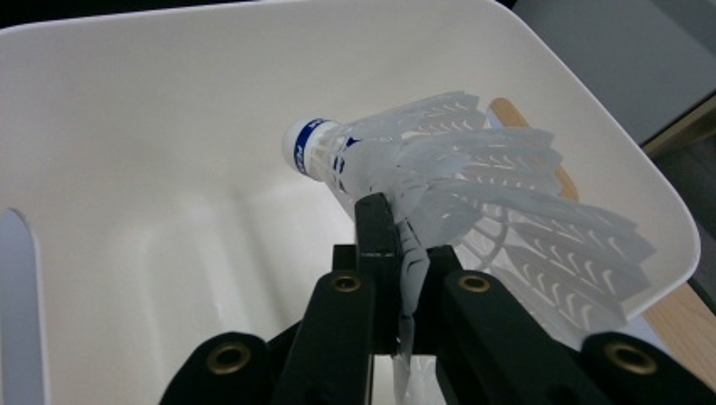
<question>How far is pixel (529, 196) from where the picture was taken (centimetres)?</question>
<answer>About 12.9cm from the camera.</answer>
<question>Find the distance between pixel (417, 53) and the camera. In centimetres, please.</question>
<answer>Looks like 22.6cm.</answer>
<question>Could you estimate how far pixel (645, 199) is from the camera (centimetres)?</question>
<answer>Maybe 16.5cm.</answer>
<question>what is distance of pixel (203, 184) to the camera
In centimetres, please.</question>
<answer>Maybe 24.8cm.</answer>
